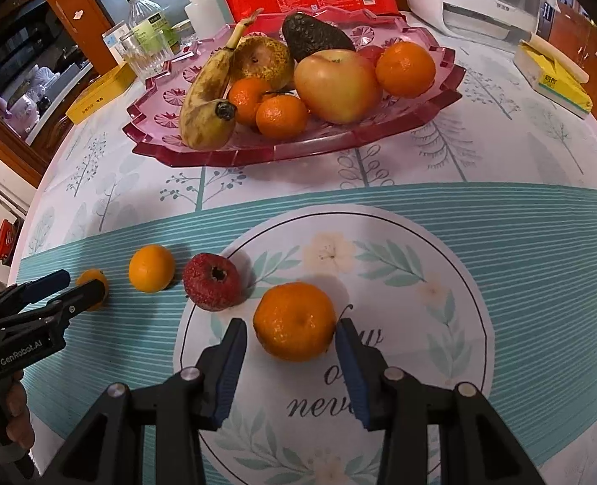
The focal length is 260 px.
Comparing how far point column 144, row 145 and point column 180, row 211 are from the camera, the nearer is point column 144, row 145.
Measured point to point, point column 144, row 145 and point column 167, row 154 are 2.9 centimeters apart.
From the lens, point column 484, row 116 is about 18.8 centimeters away.
